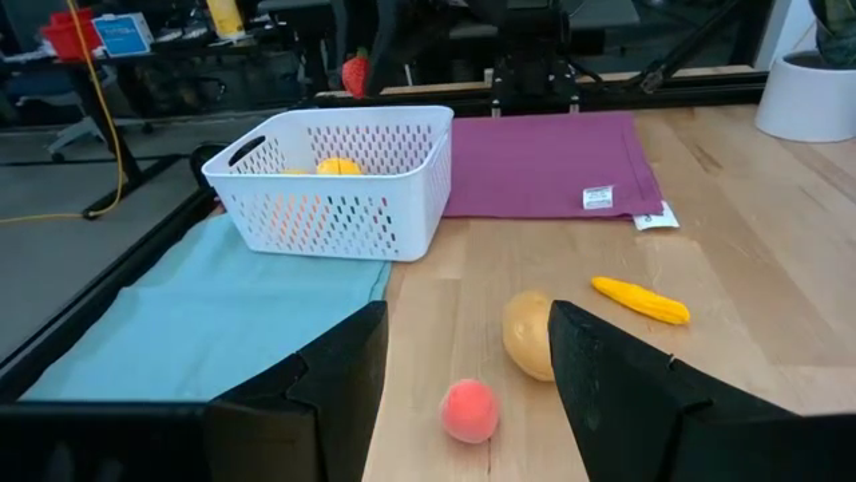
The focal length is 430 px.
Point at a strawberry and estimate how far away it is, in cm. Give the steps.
Pixel: (355, 67)
Edge pixels: (355, 55), (355, 98)
Size in the image = 98 − 55 = 43 px
True size ≈ 3.3 cm
Distance from the camera = focal length × true size / size in the image = 430 × 3.3 / 43 = 33.0 cm
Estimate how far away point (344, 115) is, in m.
0.436
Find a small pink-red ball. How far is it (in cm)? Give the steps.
Pixel: (471, 406)
Edge pixels: (469, 379), (469, 442)
Size in the image = 442 − 379 = 63 px
True size ≈ 3.0 cm
Distance from the camera = focal length × true size / size in the image = 430 × 3.0 / 63 = 20.5 cm
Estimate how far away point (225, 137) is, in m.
2.988
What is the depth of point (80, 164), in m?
2.830
